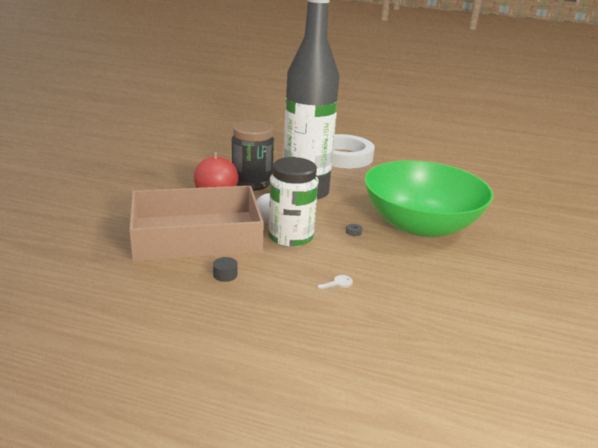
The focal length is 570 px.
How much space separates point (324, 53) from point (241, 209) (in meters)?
0.249

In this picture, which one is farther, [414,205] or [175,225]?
[414,205]

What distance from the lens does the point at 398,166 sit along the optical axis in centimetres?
86.9

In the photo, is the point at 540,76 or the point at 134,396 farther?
the point at 540,76

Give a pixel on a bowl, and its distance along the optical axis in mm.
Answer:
(427, 196), 870 mm

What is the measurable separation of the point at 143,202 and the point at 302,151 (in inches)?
9.45

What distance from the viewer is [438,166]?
0.868 meters

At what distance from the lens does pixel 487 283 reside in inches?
27.47

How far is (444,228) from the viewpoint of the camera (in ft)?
2.431

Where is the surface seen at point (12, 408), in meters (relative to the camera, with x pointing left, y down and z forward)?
(0.247, 0.159, 0.487)

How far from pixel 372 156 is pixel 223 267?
1.485 ft

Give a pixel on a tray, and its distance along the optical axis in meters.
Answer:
(191,213), 0.804 meters

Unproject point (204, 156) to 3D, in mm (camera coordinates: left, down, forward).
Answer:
(168, -120, 1007)

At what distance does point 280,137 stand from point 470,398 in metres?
0.701

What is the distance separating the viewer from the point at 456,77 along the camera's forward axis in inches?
64.30

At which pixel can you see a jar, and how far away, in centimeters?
(292, 201), 70.8 centimeters

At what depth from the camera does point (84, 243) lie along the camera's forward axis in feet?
2.387

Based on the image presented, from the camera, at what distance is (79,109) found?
3.929 feet

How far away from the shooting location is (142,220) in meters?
0.783

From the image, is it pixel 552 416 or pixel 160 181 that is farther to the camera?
pixel 160 181
